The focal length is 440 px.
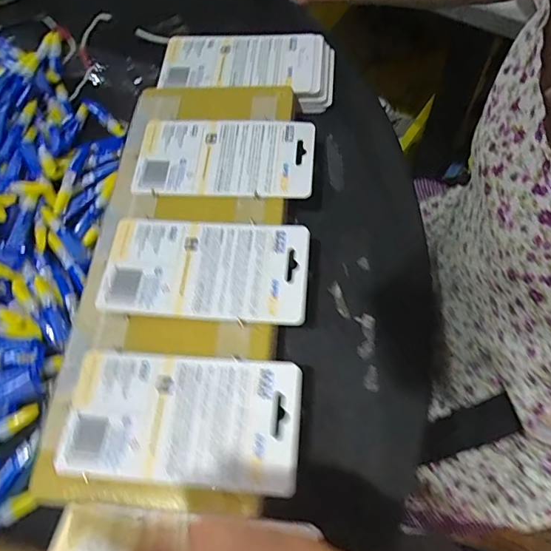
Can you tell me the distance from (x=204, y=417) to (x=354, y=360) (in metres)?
0.131

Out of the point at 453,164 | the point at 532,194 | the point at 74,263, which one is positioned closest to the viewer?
the point at 532,194

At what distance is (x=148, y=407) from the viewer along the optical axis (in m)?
0.332

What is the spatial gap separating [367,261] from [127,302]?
213 mm

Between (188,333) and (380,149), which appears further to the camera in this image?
(380,149)

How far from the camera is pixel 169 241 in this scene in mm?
389

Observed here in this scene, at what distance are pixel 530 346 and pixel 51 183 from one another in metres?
0.457

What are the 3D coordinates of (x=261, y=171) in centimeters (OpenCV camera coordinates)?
(-1.3, -9.7, 41.5)

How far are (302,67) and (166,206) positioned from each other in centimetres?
22.6

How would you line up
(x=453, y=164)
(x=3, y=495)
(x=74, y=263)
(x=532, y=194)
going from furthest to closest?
(x=453, y=164) → (x=74, y=263) → (x=3, y=495) → (x=532, y=194)

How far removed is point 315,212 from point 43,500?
32.6 cm

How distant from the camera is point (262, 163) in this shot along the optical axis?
1.377 feet

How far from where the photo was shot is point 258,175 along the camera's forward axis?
414 millimetres

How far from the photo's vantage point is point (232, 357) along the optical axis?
341 mm

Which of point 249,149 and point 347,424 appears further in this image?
point 249,149

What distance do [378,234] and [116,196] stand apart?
0.257 metres

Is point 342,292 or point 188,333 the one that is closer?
point 188,333

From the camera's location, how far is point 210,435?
1.040ft

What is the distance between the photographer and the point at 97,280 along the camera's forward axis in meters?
0.378

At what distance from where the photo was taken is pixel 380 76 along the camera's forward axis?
1.067m

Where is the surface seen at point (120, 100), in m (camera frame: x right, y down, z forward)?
(-0.198, -0.224, 0.564)

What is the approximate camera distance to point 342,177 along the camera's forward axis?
1.496 feet

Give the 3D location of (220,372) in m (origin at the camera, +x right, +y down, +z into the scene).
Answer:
(-0.042, 0.073, 0.333)
